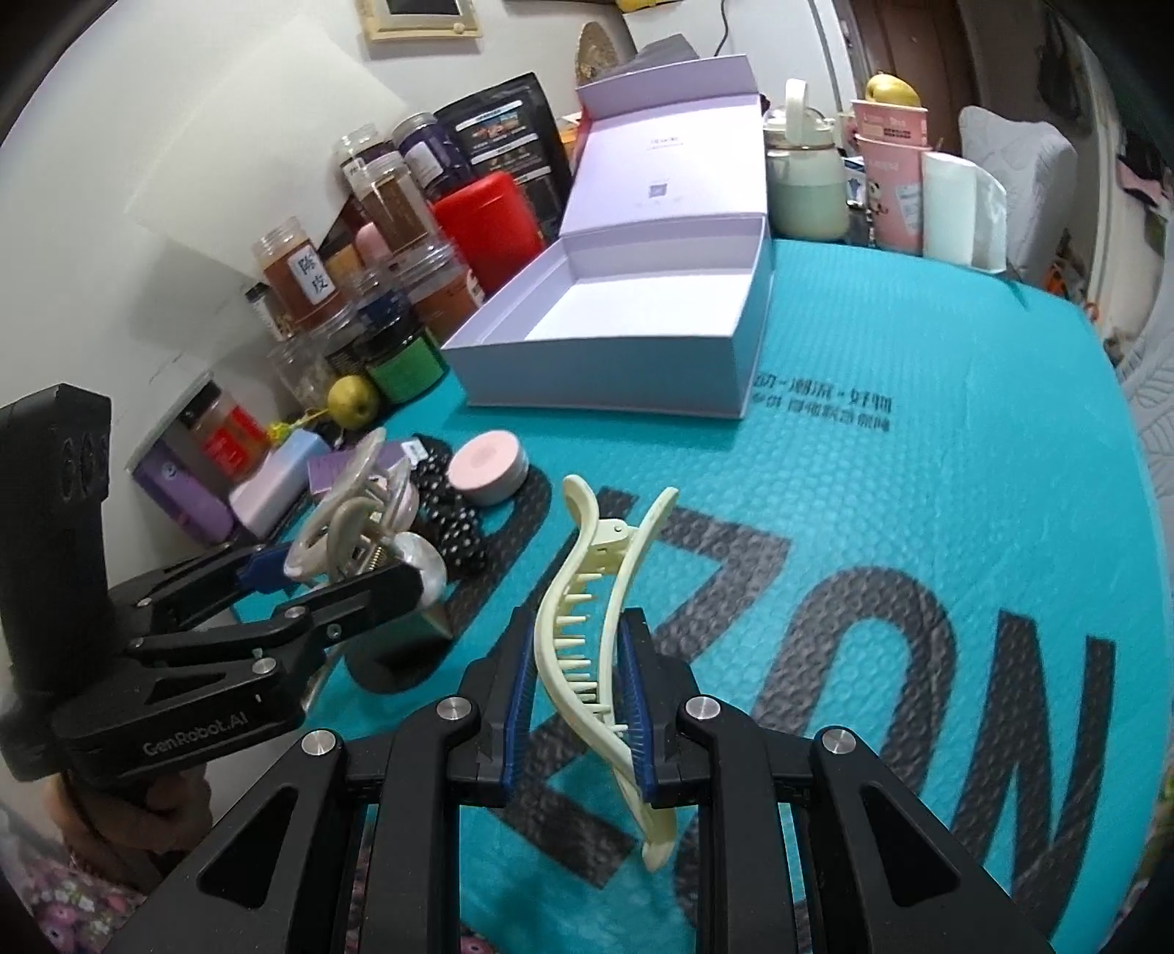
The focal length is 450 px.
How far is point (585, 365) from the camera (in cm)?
27.9
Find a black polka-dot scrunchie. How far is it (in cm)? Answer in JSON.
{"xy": [450, 521], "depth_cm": 25.3}
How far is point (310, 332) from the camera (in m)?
0.388
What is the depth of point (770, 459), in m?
0.231
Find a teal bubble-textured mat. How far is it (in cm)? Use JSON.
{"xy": [918, 470], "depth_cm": 19.2}
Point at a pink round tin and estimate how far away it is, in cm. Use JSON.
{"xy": [489, 467], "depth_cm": 27.1}
